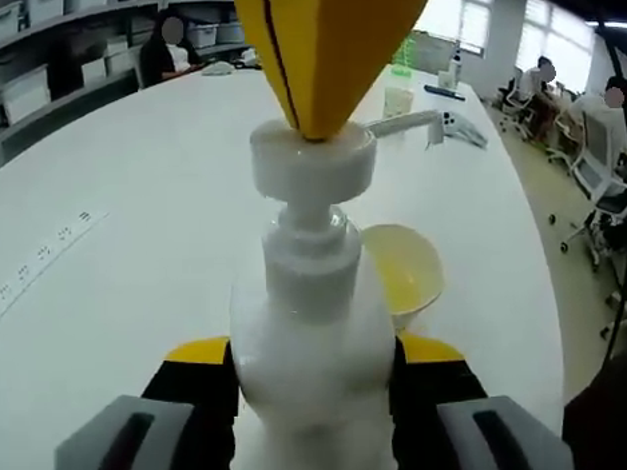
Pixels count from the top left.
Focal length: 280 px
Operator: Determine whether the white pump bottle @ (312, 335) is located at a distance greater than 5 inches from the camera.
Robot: Nope.
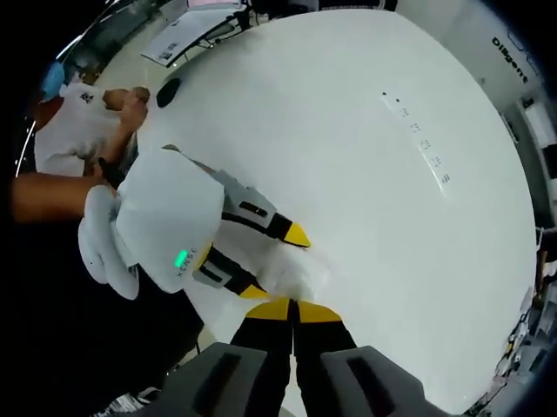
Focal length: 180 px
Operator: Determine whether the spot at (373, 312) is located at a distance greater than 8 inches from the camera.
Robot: Yep.
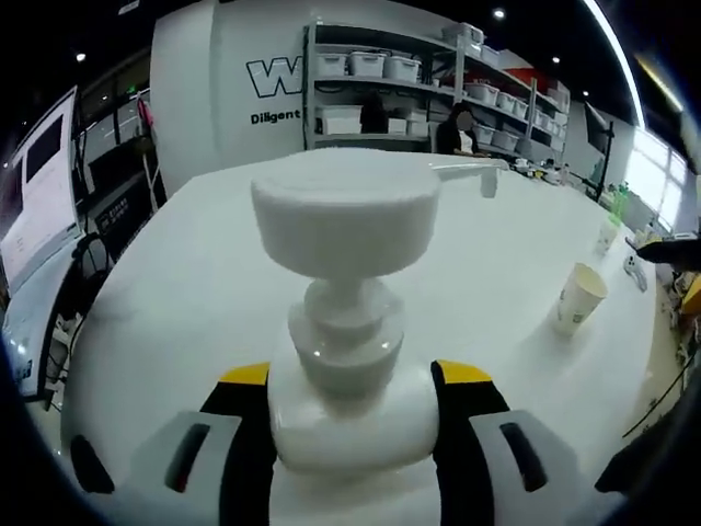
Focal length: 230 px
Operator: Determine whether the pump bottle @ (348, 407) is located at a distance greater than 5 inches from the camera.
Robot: Nope.
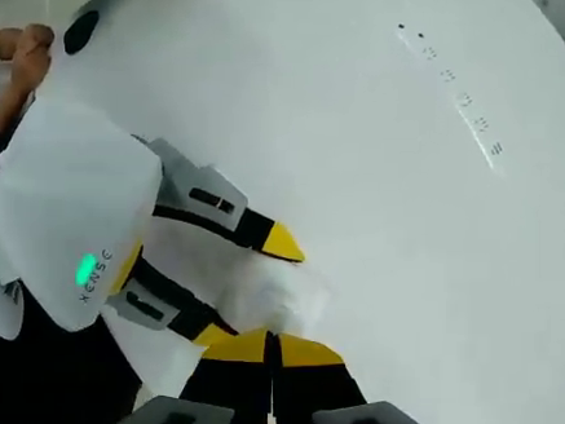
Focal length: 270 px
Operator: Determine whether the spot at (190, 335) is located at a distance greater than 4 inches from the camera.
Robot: Yep.
